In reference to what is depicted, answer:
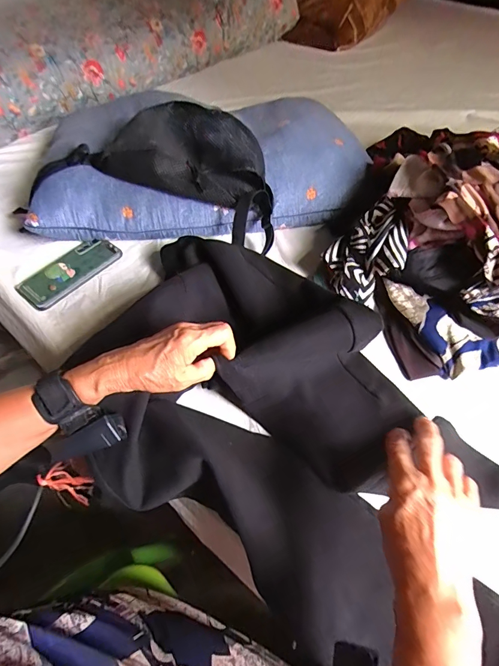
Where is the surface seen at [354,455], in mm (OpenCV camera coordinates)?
(126, 146, 452)

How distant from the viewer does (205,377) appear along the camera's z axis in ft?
1.300

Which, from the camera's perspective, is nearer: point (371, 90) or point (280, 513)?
point (280, 513)

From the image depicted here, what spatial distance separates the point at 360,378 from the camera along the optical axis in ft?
1.651

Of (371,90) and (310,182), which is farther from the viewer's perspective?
(371,90)

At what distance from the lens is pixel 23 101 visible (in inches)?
28.62

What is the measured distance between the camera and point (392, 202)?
57.6cm

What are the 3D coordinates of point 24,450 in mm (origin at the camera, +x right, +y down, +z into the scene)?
(-219, 115, 368)

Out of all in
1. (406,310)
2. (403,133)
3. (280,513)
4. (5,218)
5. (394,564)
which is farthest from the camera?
(403,133)

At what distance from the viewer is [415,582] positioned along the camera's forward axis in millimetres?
278

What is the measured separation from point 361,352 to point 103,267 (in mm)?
422

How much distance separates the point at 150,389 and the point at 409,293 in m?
0.392

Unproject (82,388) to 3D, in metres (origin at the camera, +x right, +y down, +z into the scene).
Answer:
(-0.159, 0.053, 0.359)

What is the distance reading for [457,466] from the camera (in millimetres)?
333

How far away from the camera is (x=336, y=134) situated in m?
0.661

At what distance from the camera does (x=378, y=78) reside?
1.005 m

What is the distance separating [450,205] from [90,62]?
747 millimetres

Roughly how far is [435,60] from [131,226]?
1.006m

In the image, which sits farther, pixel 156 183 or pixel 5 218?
pixel 5 218

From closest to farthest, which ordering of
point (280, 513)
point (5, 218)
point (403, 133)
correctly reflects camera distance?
point (280, 513), point (5, 218), point (403, 133)

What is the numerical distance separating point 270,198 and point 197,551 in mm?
700

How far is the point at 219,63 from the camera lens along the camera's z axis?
101.2cm

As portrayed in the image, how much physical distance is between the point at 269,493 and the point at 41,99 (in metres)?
0.830
